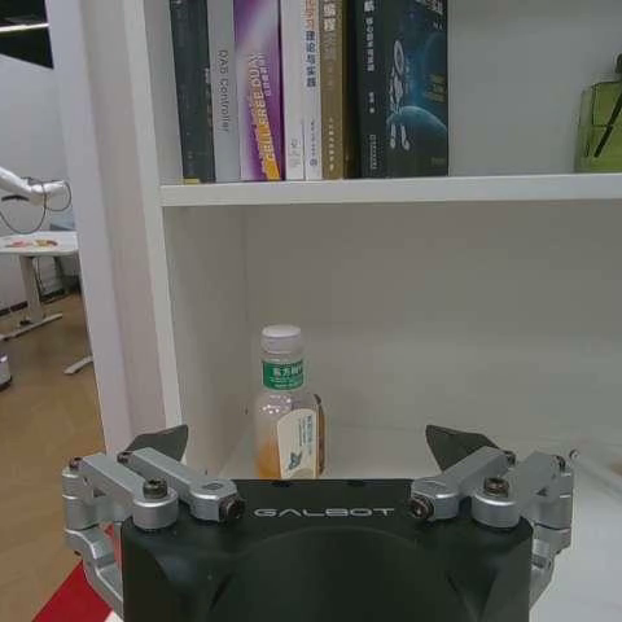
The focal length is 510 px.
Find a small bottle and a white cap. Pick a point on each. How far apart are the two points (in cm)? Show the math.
Small bottle: at (289, 426), depth ≈ 49.9 cm
White cap: at (284, 337), depth ≈ 49.2 cm
Difference in the image plane ≈ 8.8 cm
Depth difference = 49.9 - 49.2 = 0.7 cm
Distance = √(difference in the image plane² + depth difference²) = √(8.8² + 0.7²) = 8.8 cm
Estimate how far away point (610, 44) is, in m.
0.539
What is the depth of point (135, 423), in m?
0.821
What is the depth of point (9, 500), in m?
1.849
